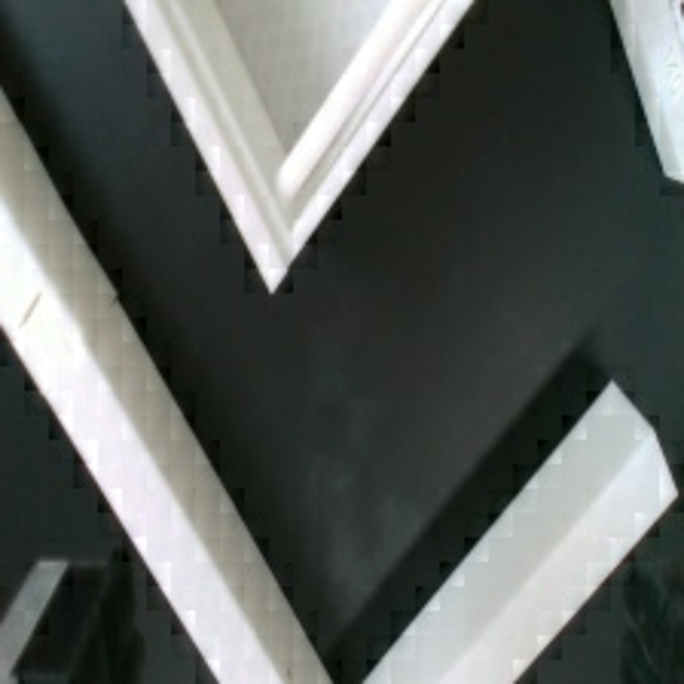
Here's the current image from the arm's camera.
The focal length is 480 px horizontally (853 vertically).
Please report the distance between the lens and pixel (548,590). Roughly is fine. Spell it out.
Nineteen centimetres.

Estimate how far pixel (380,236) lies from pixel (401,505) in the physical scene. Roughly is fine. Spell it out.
Seven centimetres.

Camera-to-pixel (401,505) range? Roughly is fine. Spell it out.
Twenty-two centimetres.

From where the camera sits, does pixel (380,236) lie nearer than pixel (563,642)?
Yes.

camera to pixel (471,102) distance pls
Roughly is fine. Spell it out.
Nineteen centimetres.

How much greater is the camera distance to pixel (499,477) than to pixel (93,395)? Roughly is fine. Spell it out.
Four centimetres.

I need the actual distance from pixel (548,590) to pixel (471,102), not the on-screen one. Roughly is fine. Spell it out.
Eleven centimetres.

